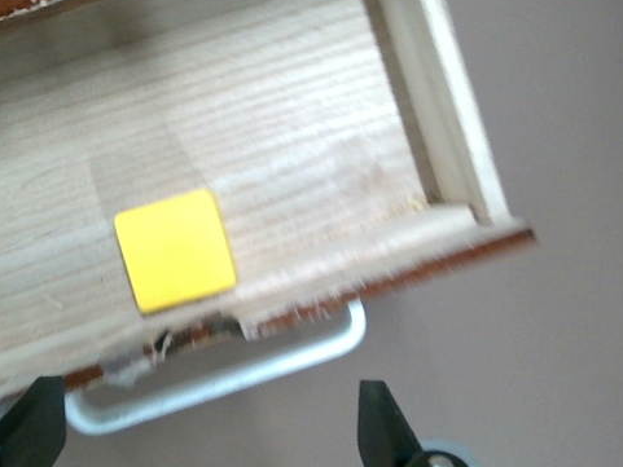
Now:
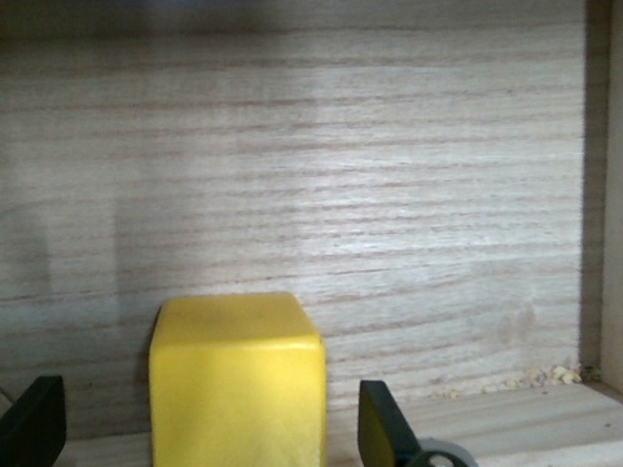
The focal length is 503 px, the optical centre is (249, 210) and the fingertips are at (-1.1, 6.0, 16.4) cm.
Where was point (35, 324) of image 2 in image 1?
[59, 248]
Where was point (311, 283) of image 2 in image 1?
[223, 182]
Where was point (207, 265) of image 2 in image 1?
[155, 186]
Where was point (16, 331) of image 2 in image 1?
[49, 255]
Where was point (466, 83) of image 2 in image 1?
[287, 31]
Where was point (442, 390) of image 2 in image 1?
[333, 234]
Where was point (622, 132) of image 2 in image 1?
[398, 33]
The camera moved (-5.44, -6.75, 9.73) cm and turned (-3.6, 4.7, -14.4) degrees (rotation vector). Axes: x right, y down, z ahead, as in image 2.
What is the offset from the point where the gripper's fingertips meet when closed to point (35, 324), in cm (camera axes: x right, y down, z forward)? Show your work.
Same point in image 1: (59, 248)
Lens distortion: small
Corrected for the turn = (59, 248) rotated by (3.6, -4.7, 14.4) degrees = (11, 162)
Disparity in y = 162 - 324 = -162 px
Pixels from centre = 162 - 210 = -48 px
Depth = (focal length * move down - pixels from centre * move ahead) / disparity = (503 * (-6.75) - (-48) * 9.73) / (-162) = (-3395.25 - (-467.04)) / (-162) = -2928.21 / (-162) = 18.1 cm
Right of the camera = (x - centre x) * depth / focal length = (35 - 249) * 18.1 / 503 = -7.7 cm
Down from the camera = (y - centre y) * depth / focal length = (324 - 210) * 18.1 / 503 = 4.1 cm
Offset = (right, down, depth) - fingertips = (-7.7, 4.1, 18.1) - (-1.1, 6.0, 16.4) = (-6.6, -1.9, 1.7) cm
Between the fingers? no
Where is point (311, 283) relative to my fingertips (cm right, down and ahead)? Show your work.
Same point in image 1: (223, 182)
Lens distortion: small
Corrected for the turn = (223, 182) rotated by (3.6, -4.7, 14.4) degrees = (193, 139)
Disparity in y = 139 - 283 = -144 px
Pixels from centre = 139 - 210 = -71 px
Depth = (focal length * move down - pixels from centre * move ahead) / disparity = (503 * (-6.75) - (-71) * 9.73) / (-144) = (-3395.25 - (-690.83)) / (-144) = -2704.42 / (-144) = 18.8 cm
Right of the camera = (x - centre x) * depth / focal length = (311 - 249) * 18.8 / 503 = 2.3 cm
Down from the camera = (y - centre y) * depth / focal length = (283 - 210) * 18.8 / 503 = 2.7 cm
Offset = (right, down, depth) - fingertips = (2.3, 2.7, 18.8) - (-1.1, 6.0, 16.4) = (3.4, -3.3, 2.4) cm
Between the fingers? no
